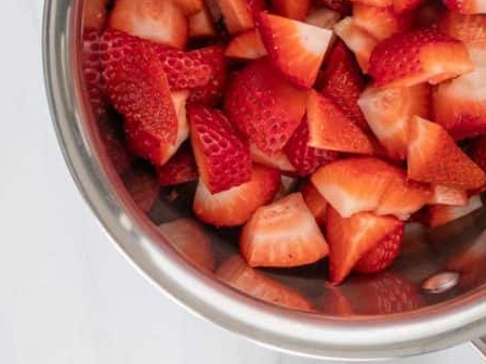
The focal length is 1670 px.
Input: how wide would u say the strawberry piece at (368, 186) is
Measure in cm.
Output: 1.7cm
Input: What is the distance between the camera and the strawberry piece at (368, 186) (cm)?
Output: 52.5cm
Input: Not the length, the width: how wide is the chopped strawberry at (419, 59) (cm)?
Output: 1.6cm
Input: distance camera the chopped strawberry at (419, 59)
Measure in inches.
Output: 20.6in
